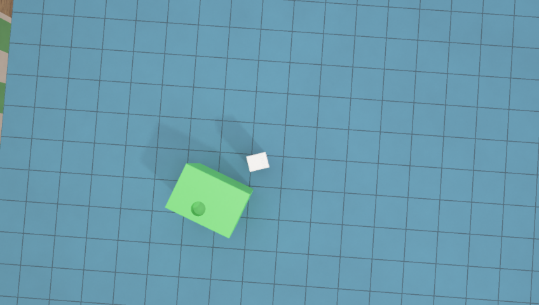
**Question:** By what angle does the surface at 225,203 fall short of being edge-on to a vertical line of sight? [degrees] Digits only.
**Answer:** 90

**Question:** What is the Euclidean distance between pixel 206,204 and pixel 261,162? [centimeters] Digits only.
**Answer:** 6.0

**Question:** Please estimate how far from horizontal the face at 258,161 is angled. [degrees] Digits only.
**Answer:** 0

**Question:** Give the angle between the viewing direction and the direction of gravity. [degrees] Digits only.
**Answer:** 2

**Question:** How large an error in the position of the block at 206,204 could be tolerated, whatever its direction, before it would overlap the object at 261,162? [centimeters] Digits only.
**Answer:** 1.7

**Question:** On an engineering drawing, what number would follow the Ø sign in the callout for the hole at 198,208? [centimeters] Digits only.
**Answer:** 1.3

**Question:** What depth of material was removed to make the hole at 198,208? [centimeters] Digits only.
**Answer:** 0.9

